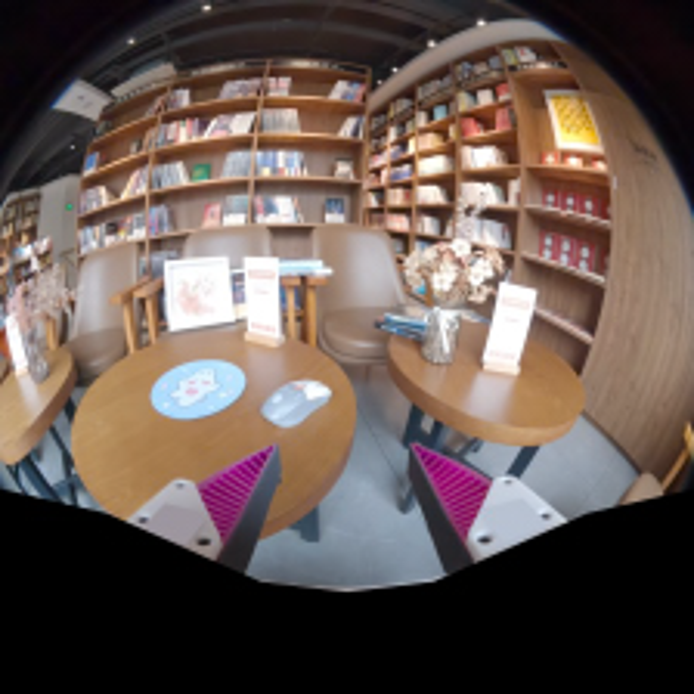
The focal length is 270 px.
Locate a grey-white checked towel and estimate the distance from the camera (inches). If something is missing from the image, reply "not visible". not visible
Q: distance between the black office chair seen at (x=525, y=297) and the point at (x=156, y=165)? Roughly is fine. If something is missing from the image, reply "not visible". not visible
